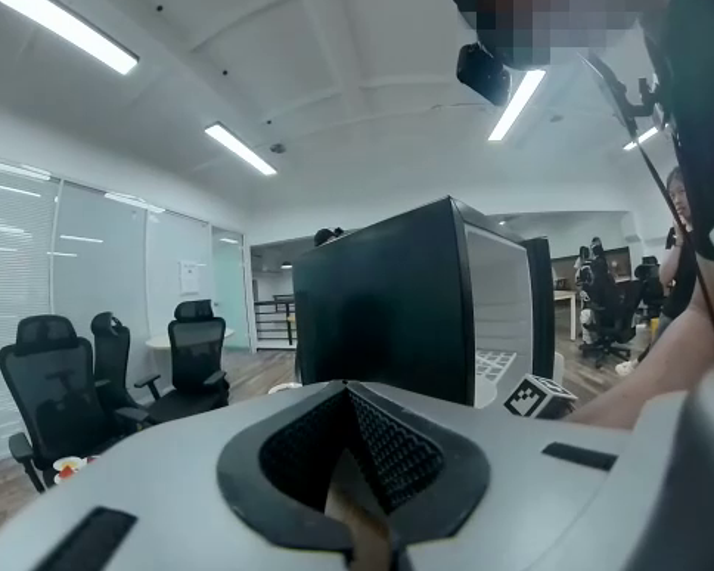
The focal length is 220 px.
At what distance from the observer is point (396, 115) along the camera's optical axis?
2802mm

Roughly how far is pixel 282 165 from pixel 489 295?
4287 mm

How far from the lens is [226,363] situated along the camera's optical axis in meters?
3.302

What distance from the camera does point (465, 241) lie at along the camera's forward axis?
19.7cm

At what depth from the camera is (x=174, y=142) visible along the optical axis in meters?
2.302

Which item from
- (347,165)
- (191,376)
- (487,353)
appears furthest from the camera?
(347,165)

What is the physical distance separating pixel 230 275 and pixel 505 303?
4.225m

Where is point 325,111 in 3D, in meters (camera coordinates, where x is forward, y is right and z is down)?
(2.720, -0.436, -2.551)

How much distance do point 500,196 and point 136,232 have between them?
5.210 metres

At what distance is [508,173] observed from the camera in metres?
3.123

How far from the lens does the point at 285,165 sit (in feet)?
12.293

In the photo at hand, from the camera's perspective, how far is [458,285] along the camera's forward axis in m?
0.189

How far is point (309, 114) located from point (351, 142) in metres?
0.906

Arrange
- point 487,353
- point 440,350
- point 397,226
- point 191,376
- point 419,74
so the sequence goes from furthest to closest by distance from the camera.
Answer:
point 419,74 → point 191,376 → point 487,353 → point 397,226 → point 440,350

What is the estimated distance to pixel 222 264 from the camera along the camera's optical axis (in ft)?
11.645

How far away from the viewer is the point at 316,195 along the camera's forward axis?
3750 mm

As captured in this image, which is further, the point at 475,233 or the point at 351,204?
the point at 351,204

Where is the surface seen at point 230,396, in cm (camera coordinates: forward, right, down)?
(216.7, -139.8, 126.7)

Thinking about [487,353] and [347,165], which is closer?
[487,353]

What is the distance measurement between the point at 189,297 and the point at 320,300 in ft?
10.739

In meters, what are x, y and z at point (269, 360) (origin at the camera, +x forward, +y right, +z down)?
(3.486, -1.451, 1.274)

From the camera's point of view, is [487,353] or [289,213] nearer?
[487,353]

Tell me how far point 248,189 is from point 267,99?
6.605 feet
